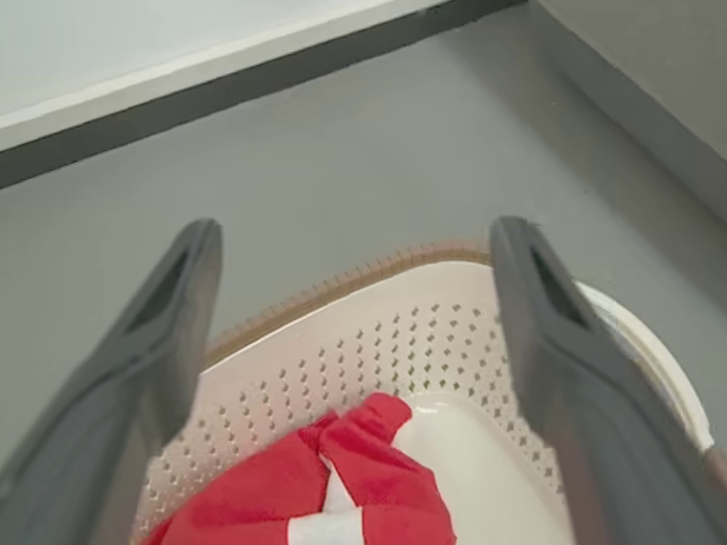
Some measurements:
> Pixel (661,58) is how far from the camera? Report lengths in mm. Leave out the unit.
505
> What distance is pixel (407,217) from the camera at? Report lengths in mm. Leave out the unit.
578
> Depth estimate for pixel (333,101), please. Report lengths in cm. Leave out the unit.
65.4
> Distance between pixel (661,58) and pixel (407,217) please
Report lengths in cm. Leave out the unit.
23.2
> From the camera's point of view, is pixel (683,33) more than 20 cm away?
yes
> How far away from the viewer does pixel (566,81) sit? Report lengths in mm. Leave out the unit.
683
